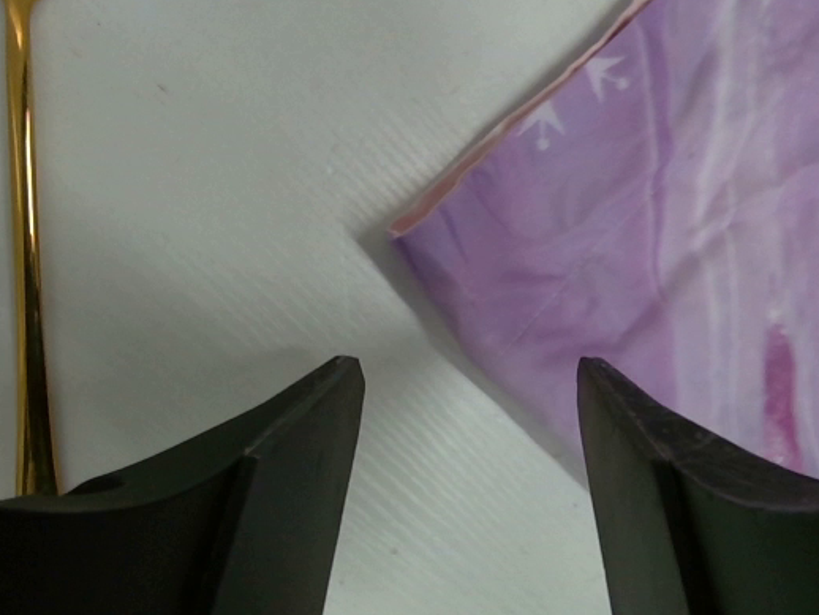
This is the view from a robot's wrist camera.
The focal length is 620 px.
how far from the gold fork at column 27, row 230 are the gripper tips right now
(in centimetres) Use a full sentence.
Distance from the claw tips to the gold fork at column 27, row 230 is estimated at 9.8 cm.
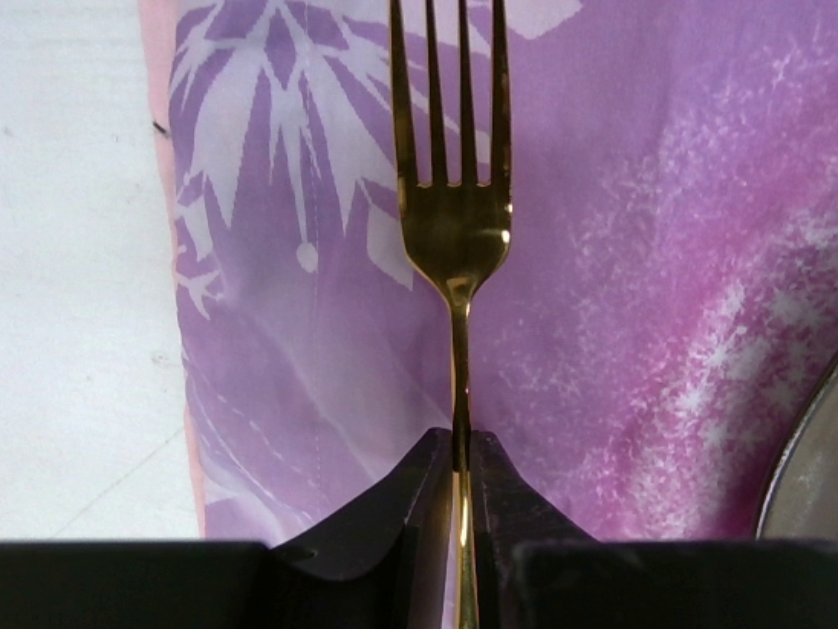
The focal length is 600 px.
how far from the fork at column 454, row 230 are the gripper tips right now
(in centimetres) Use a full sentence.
Distance from the claw tips to the fork at column 454, row 230 is estimated at 5.1 cm.
